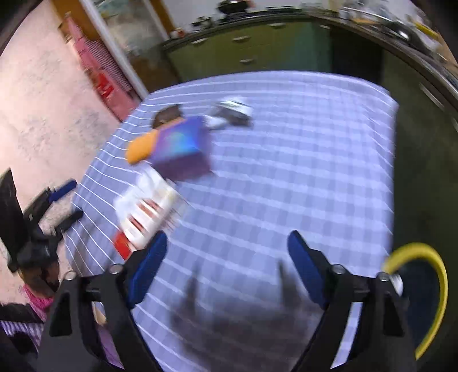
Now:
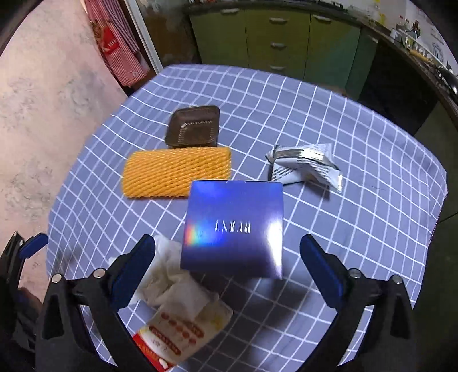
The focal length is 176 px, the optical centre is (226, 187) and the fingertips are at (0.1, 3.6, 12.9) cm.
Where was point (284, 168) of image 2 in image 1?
[217, 118]
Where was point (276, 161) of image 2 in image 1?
[210, 115]
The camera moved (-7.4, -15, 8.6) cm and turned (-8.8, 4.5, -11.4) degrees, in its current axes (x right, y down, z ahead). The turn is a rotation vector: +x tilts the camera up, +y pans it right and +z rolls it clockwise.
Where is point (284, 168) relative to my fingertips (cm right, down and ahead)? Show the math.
Same point in image 1: (217, 118)
Lens distortion: too large to triangulate
Depth by eye ~ 18.1 cm
Right of the camera ~ 6.2 cm
Down from the camera ~ -2.0 cm
Offset = (right, down, depth) - fingertips = (6.2, -2.0, 18.1) - (0.1, 3.6, 12.9) = (6.1, -5.6, 5.2) cm
Between the fingers? no
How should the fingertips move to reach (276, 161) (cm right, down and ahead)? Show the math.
Same point in image 1: (210, 115)
Lens distortion: too large to triangulate
Depth by eye ~ 17.7 cm
Right of the camera ~ 5.2 cm
Down from the camera ~ -2.7 cm
Offset = (right, down, depth) - fingertips = (5.2, -2.7, 17.7) - (0.1, 3.6, 12.9) = (5.1, -6.3, 4.8) cm
Between the fingers? no
